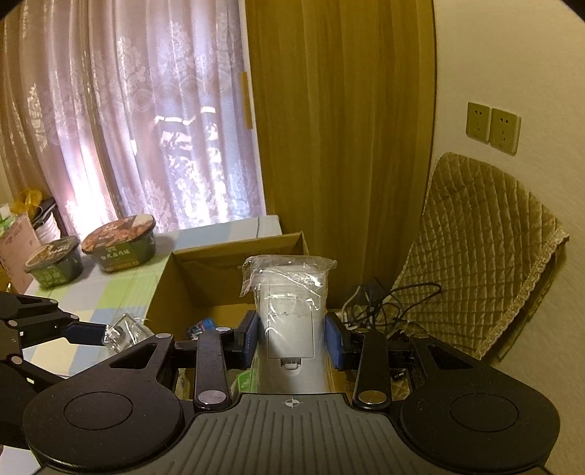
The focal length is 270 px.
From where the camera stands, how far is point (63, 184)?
121.3cm

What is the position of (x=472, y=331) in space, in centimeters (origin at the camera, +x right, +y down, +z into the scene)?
(40.5, 17.4, 49.6)

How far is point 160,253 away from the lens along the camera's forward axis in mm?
624

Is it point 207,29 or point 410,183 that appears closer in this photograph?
point 410,183

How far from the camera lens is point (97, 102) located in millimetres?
1024

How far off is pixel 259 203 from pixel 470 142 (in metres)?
1.230

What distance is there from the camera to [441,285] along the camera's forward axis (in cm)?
63.9

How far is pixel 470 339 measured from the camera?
50.2cm

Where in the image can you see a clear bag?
[289, 311]

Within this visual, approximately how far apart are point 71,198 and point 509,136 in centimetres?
203.8

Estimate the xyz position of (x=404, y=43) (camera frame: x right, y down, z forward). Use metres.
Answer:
(0.290, -0.543, 0.503)

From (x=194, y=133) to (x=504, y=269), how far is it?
1460 mm

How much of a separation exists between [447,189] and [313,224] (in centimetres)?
38.5

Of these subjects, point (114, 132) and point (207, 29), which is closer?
point (207, 29)

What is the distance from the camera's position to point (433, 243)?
66.9 cm

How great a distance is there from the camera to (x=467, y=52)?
414 mm

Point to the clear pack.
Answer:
(124, 331)

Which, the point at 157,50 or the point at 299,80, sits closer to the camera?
the point at 299,80

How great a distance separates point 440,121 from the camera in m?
0.616

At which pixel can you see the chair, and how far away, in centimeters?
(486, 249), 47.4 centimeters
